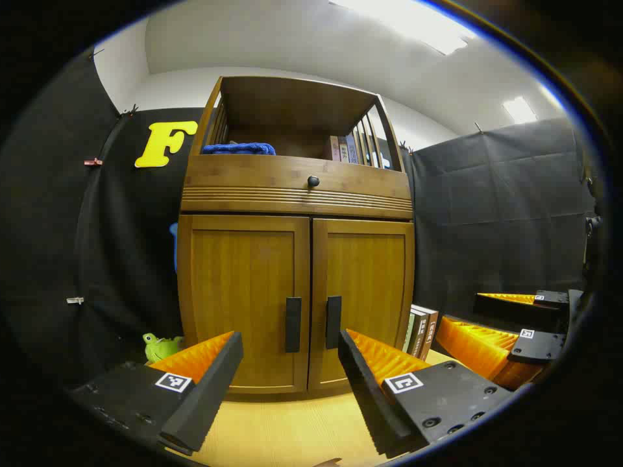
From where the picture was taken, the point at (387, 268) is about 49.0 cm away.
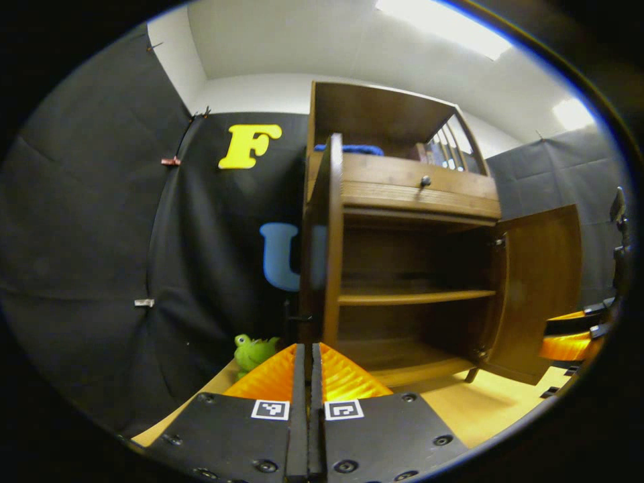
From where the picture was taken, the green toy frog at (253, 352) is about 48.6 cm away.
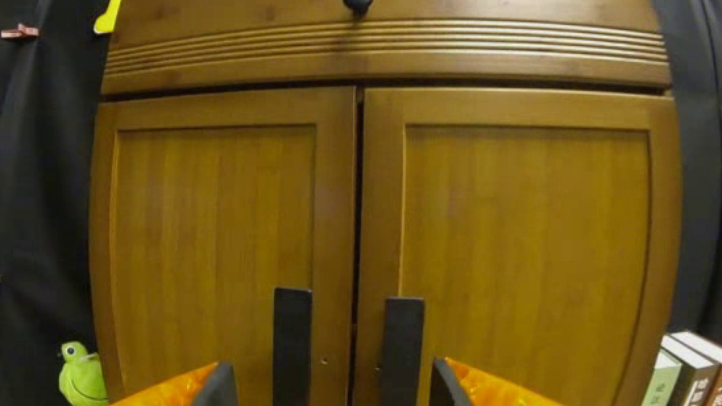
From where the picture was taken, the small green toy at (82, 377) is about 46.7 cm away.
